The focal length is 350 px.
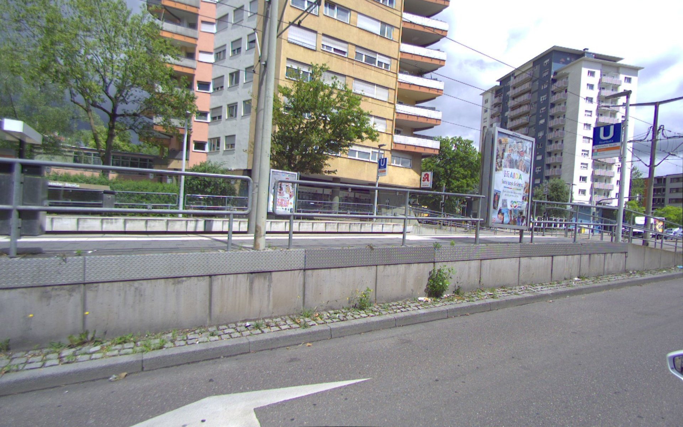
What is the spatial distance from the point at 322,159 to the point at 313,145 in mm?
2732

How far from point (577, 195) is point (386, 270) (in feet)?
286

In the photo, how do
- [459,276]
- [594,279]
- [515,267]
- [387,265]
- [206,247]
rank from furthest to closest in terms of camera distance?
1. [594,279]
2. [515,267]
3. [459,276]
4. [387,265]
5. [206,247]

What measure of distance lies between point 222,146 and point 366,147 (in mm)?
13153

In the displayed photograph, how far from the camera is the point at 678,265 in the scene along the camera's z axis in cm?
1104

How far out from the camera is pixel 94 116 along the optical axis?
97.6ft

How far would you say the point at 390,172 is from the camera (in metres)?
33.0

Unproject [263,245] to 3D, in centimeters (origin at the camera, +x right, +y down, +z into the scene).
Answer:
(-108, 38, 468)

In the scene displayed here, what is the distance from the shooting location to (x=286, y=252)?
4.56 metres

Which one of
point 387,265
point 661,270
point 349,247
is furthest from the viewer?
point 661,270

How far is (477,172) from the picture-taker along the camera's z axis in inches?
266

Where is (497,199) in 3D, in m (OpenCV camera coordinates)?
(3.06, -0.32, 6.96)

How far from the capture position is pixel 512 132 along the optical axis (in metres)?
7.04

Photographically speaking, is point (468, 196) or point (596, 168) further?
point (596, 168)

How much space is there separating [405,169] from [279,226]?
2235cm

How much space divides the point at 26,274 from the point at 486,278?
6.67 meters

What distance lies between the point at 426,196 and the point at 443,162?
16.4 feet

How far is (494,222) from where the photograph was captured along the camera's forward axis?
6.87 m

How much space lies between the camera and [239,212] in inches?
171

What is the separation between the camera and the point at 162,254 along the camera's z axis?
383cm

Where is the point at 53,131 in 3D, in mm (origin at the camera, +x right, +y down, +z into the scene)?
(-22137, -6183, 26642)

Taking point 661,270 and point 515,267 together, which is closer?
point 515,267

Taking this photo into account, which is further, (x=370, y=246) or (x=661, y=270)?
(x=661, y=270)
